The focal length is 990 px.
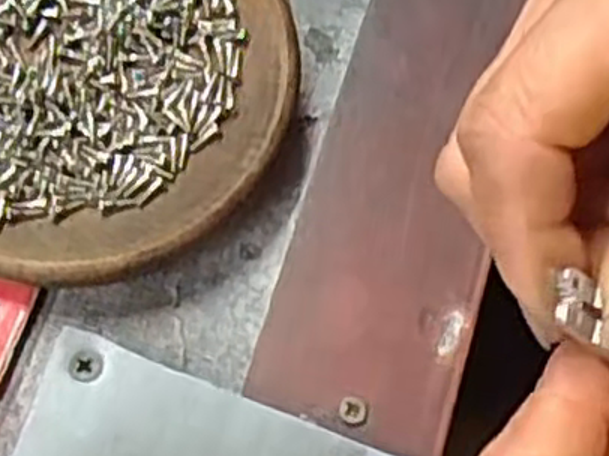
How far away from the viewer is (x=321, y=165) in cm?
26.6

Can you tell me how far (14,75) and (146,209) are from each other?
53 mm

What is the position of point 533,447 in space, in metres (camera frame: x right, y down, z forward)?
(0.043, 0.042, 0.192)

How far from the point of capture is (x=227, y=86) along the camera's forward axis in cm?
26.0

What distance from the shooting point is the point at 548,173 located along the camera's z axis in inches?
7.37

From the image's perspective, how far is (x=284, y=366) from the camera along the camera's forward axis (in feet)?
0.81

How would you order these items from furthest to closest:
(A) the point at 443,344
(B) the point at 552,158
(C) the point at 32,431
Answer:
1. (A) the point at 443,344
2. (C) the point at 32,431
3. (B) the point at 552,158

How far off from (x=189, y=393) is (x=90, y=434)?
2.6 cm

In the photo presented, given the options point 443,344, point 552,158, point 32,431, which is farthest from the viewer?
point 443,344

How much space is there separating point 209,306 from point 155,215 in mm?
28

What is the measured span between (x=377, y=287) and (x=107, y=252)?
6.9 centimetres

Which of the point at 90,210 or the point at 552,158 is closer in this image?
the point at 552,158

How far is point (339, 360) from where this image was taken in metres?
0.25

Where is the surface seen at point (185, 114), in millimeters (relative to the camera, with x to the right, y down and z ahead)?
(-31, -30, 258)

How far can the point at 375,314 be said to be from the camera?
0.25m

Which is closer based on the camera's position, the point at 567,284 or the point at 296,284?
the point at 567,284

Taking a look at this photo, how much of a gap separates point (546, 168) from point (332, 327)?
82 mm

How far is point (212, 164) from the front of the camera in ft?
0.83

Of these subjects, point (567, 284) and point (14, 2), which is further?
point (14, 2)

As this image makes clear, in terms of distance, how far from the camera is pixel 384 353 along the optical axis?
0.817 ft

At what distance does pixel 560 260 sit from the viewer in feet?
0.64

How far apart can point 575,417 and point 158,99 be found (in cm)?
13.1

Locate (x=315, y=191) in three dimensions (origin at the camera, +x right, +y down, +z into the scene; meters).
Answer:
(0.003, -0.010, 0.264)
